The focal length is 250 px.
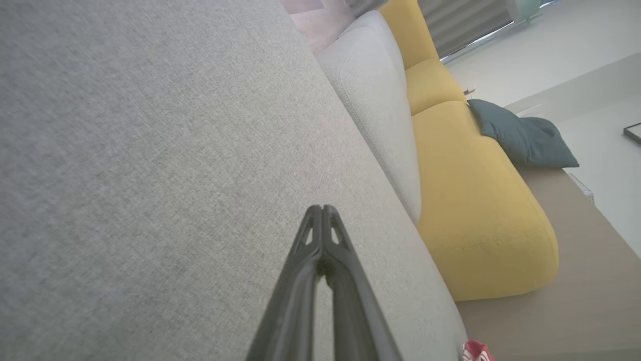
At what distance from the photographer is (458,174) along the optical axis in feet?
3.078

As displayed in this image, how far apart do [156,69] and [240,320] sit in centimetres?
15.7

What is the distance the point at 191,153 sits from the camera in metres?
0.144

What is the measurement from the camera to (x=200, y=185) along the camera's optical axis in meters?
0.143

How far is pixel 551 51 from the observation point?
1857 millimetres

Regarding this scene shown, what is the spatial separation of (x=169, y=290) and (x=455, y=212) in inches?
34.13

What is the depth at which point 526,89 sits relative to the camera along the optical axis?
164.8 centimetres

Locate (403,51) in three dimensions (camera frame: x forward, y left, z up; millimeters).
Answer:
(2444, -844, 1417)

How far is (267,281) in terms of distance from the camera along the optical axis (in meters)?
0.161

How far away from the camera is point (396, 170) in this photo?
692mm

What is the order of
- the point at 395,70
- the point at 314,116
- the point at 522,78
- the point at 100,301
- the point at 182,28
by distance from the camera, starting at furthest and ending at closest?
the point at 522,78
the point at 395,70
the point at 314,116
the point at 182,28
the point at 100,301

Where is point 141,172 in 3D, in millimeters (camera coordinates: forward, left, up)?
(121, 89, 10)

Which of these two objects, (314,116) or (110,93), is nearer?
(110,93)

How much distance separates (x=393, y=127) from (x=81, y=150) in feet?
2.405

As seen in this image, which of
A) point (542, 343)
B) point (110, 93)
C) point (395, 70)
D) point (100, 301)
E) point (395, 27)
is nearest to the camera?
point (100, 301)

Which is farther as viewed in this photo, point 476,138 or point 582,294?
point 476,138

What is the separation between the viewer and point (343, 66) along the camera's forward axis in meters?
0.621

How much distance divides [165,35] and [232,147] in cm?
8.3

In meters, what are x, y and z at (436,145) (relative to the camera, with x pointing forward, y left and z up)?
(1.181, -0.566, 0.224)

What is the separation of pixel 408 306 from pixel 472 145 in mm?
963

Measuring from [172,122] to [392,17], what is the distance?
9.402 feet

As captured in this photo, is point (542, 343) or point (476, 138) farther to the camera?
point (476, 138)

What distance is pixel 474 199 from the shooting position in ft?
2.636
